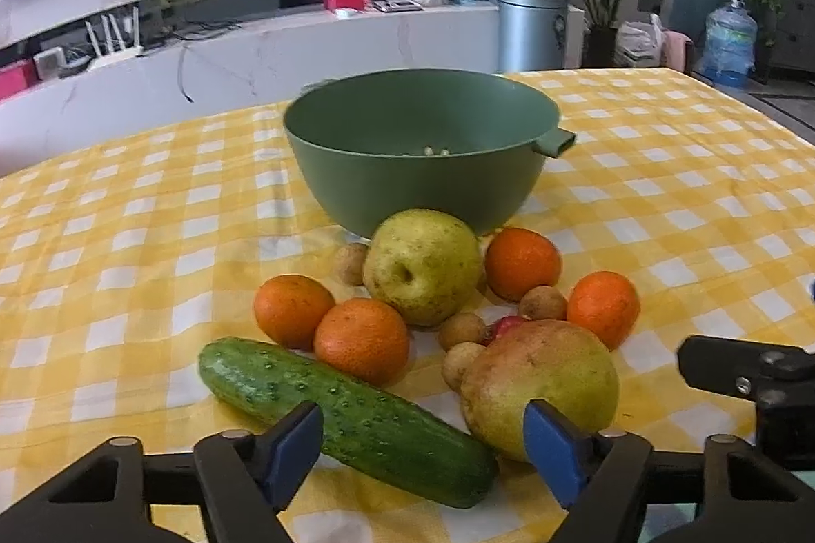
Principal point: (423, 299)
**Can you work out the 3D position of the yellow-green pear relative to the camera? Please use x right, y up, z forward and give the numbers in millimeters.**
(1, 9, 252)

**Give me the signed offset of the cucumber from the camera along each of the axes x right, y up, z forward, in millimeters.**
(-31, -53, 201)

